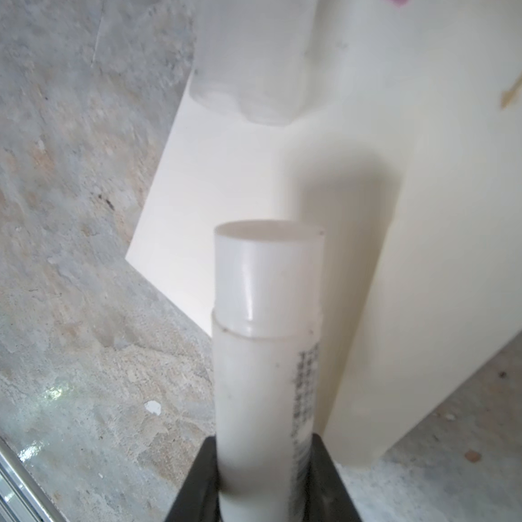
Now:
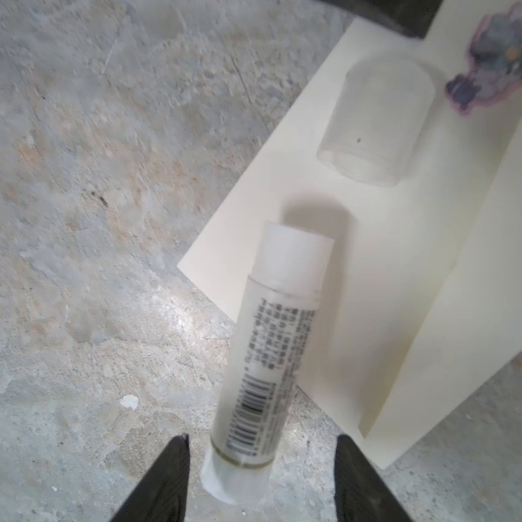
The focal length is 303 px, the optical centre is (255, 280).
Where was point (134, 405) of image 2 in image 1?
[157, 411]
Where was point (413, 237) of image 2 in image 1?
[478, 232]
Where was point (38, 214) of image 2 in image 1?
[57, 221]
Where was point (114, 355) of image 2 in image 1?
[136, 362]
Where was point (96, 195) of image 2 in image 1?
[102, 198]
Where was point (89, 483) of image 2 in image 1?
[127, 477]
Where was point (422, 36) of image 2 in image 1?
moved
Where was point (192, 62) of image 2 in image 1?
[180, 28]
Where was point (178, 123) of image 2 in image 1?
[172, 108]
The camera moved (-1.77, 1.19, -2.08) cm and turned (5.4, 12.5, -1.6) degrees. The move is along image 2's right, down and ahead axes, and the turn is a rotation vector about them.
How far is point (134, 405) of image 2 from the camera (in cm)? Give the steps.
Match in image 1: (157, 411)
Lens distortion: small, but non-square pixels can throw off triangulation
Depth by eye ≈ 13.7 cm
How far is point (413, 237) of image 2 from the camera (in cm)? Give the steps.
Match in image 1: (478, 232)
Lens distortion: small
Without the rotation = (478, 232) rotated by (-5.4, -12.5, 1.6) degrees = (388, 270)
Shift in y = 270 - 237 = 33 px
Pixels from centre = 270 - 280 = -10 px
Depth = (focal length × move down - pixels from centre × move ahead) / shift = (303 × 1.19 - (-10) × (-2.08)) / 33 = (360.57 - 20.8) / 33 = 339.77 / 33 = 10.3 cm
